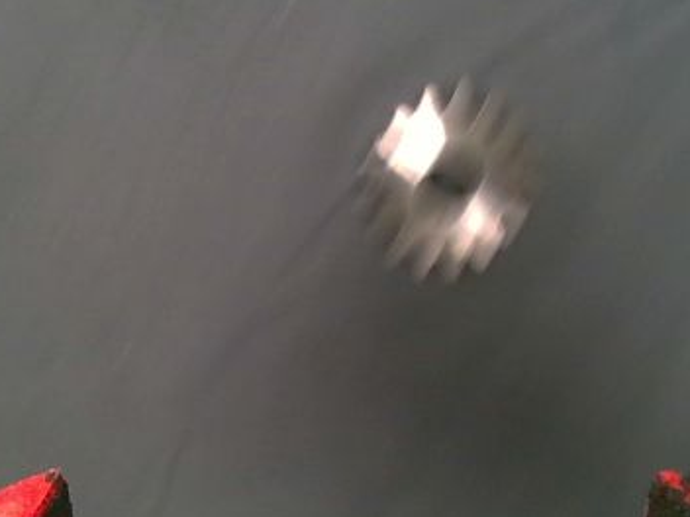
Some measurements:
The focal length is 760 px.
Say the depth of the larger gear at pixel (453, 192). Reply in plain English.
About 25.3 cm.
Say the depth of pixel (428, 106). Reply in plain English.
About 24.2 cm.
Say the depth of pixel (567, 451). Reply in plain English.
About 27.8 cm.
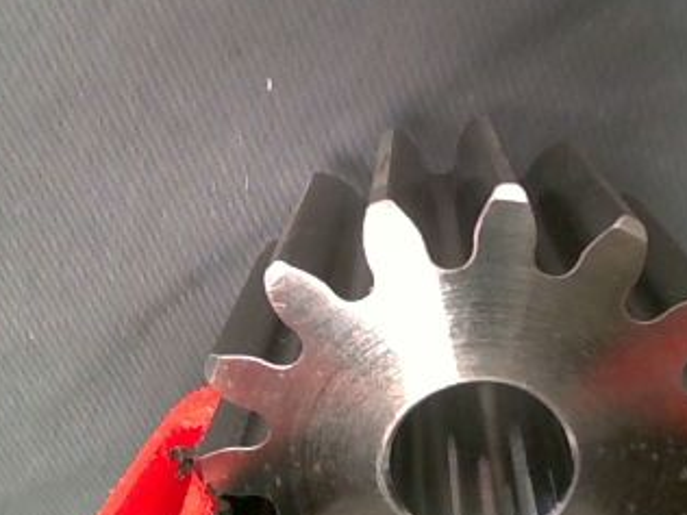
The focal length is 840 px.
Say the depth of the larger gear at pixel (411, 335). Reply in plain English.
About 6.9 cm.
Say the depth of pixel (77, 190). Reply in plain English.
About 11.4 cm.
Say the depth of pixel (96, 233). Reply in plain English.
About 11.7 cm.
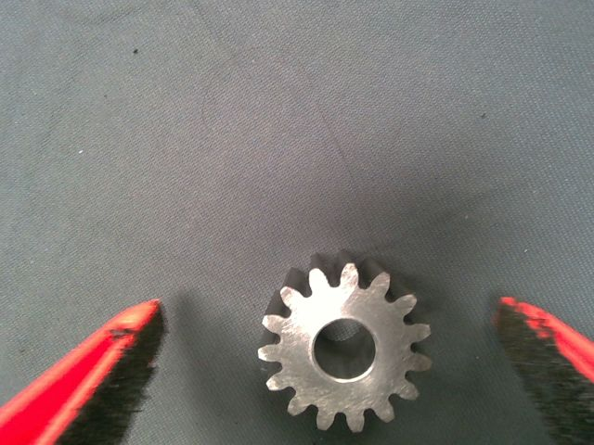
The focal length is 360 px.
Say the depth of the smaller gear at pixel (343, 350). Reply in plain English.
About 10.2 cm.
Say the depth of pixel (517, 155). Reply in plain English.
About 10.5 cm.
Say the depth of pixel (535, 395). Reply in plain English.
About 7.9 cm.
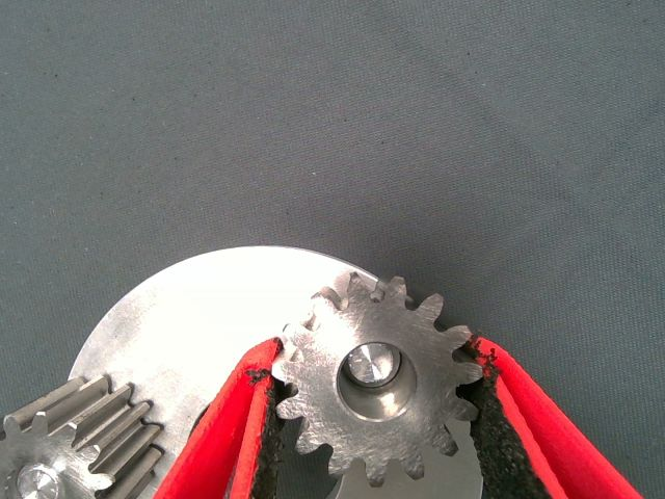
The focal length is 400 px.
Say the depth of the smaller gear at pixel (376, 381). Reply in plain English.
About 8.5 cm.
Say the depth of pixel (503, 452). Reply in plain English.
About 6.8 cm.
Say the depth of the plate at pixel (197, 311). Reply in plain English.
About 12.8 cm.
